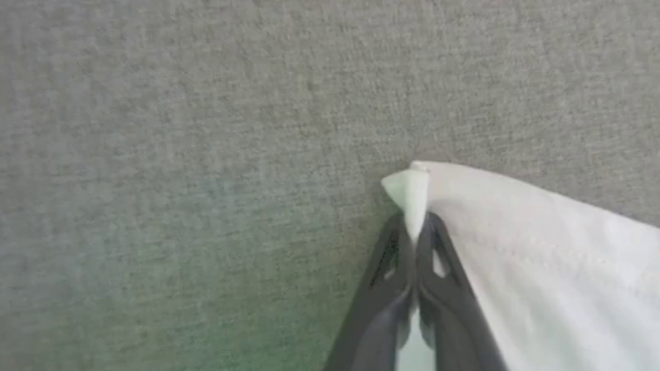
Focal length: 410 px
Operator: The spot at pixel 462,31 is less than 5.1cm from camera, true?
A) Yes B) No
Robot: B
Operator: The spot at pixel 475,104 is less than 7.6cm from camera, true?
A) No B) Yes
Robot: A
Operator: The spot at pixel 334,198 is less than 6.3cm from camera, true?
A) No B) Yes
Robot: A
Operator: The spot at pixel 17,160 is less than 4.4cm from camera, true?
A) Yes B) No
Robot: B
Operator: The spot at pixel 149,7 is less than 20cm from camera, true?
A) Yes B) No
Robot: A
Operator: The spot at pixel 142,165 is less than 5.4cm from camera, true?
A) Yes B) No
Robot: B
